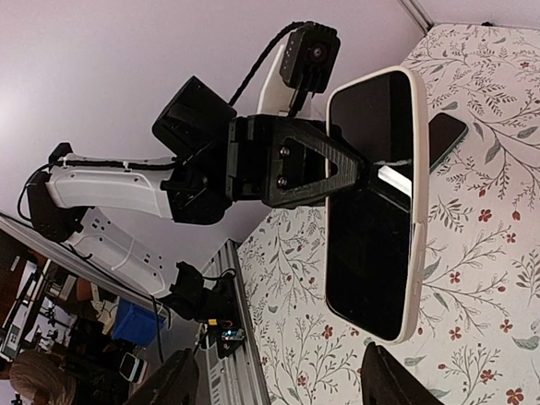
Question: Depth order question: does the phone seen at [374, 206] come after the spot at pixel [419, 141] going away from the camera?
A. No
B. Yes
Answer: B

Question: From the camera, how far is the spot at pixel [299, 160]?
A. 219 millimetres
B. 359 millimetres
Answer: A

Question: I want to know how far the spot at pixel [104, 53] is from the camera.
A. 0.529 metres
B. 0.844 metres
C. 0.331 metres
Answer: A

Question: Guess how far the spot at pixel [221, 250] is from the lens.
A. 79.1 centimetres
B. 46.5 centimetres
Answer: A

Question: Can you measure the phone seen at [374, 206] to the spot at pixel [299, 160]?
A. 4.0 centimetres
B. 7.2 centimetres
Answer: B

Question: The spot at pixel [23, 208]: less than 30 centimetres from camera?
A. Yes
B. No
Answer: B

